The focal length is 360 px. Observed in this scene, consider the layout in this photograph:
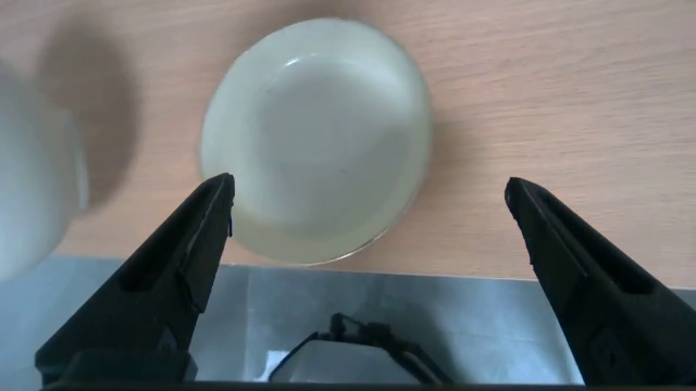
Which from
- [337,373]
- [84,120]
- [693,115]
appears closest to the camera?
[693,115]

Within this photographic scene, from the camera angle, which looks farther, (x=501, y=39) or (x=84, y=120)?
(x=84, y=120)

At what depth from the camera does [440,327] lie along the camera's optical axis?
886mm

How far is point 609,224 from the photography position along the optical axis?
0.560 ft

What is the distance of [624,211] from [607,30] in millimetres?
100

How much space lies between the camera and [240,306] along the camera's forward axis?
1.03 meters

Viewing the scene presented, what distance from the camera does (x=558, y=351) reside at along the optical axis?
799 millimetres

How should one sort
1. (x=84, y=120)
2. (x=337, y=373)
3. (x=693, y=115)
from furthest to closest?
(x=337, y=373) > (x=84, y=120) > (x=693, y=115)

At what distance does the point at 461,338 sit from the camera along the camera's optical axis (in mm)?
868

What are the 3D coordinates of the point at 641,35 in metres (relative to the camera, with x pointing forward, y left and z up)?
(0.186, -0.156, 0.084)

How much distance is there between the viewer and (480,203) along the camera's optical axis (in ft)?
0.63

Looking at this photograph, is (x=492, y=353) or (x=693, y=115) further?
(x=492, y=353)

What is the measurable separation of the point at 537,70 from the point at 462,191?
0.266ft

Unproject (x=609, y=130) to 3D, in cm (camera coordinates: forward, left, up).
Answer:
(18.0, -13.5, 3.3)

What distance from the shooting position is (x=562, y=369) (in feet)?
2.60

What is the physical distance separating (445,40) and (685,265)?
0.17m

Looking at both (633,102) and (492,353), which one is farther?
(492,353)

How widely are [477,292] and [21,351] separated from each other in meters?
0.86

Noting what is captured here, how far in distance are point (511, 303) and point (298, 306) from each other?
1.836ft

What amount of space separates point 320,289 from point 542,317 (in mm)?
556

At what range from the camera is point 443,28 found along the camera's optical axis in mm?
222

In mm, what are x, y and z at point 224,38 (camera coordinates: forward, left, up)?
(279, 96, 124)

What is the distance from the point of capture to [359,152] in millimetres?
220
